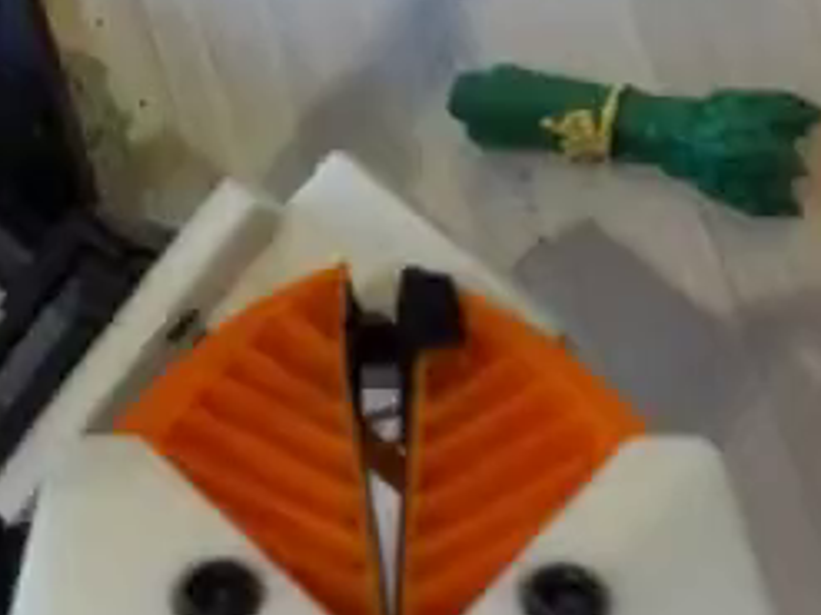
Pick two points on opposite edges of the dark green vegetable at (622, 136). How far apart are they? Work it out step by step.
Physical span ≈ 10.1 cm
Edge pixels: (454, 118), (804, 157)
Span in the image = sqrt((804 - 454)^2 + (157 - 118)^2) = 352 px
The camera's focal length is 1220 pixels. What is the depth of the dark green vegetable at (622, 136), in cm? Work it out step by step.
Distance = focal length * physical span / span in the image = 1220 * 10.1 / 352 = 35.0 cm
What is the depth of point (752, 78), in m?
0.36
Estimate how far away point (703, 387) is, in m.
0.36
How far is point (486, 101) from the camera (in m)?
0.36
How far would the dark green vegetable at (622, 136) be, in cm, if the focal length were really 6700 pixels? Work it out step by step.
Distance = focal length * physical span / span in the image = 6700 * 10.1 / 352 = 192.2 cm
